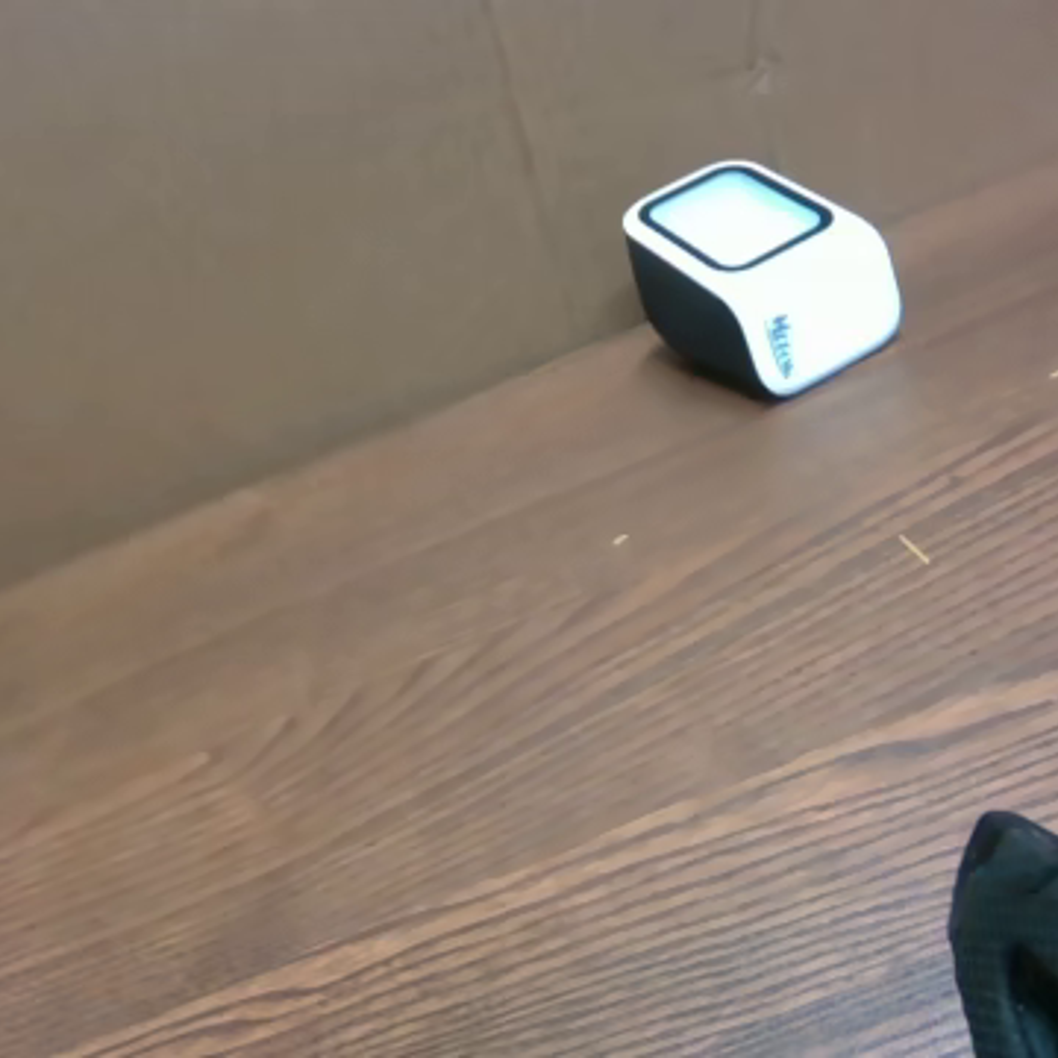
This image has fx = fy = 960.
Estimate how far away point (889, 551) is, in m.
0.361
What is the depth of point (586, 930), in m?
0.274
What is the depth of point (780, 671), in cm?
33.0
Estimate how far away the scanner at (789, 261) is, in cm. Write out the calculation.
True size ~ 11.7 cm
Opposite edges: (656, 328), (869, 222)
Size in pixels = sqrt((869 - 656)**2 + (328 - 222)**2) = 238 px
Depth = focal length * true size / size in pixels = 960 * 11.7 / 238 = 47.2 cm
